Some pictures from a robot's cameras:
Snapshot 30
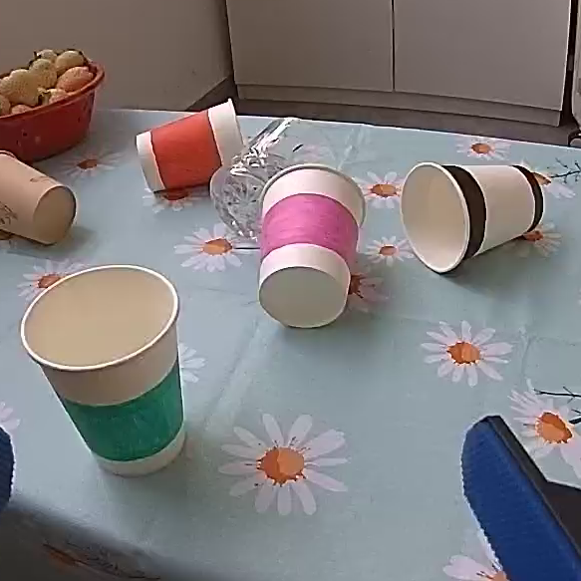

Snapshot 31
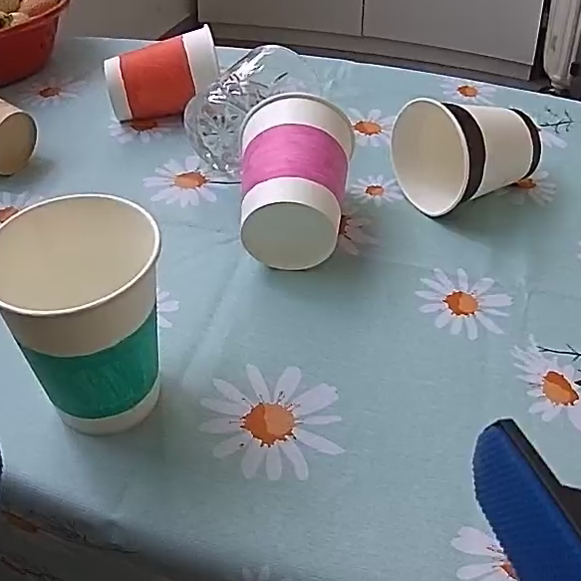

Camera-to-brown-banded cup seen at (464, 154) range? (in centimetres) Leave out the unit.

34.8

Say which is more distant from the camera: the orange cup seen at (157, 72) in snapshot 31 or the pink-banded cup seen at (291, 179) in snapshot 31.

orange cup

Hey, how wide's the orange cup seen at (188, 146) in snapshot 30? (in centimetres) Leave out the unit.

6.6

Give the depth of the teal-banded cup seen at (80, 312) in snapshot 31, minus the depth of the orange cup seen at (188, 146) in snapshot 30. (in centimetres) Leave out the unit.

-31.3

